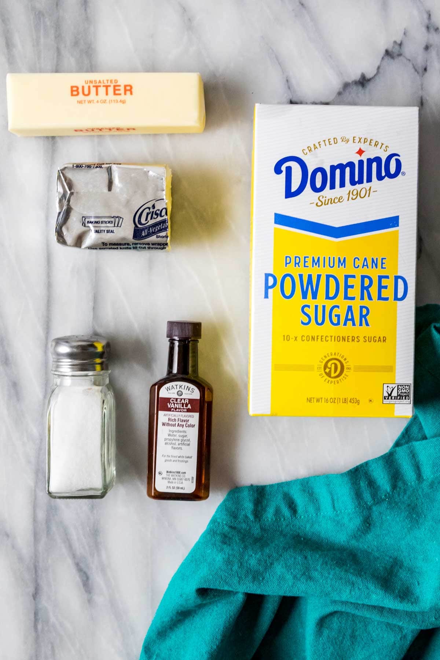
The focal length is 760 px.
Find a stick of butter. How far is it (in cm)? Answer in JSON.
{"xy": [103, 103], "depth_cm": 46.3}
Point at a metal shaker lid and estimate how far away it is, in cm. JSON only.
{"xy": [80, 354], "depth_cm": 46.1}
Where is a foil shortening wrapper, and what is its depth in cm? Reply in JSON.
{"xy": [113, 206], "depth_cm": 46.0}
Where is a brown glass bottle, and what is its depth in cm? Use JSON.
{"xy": [180, 422], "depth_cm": 46.5}
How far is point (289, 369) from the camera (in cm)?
45.2
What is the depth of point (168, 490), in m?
0.467
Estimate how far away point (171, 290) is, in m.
0.491
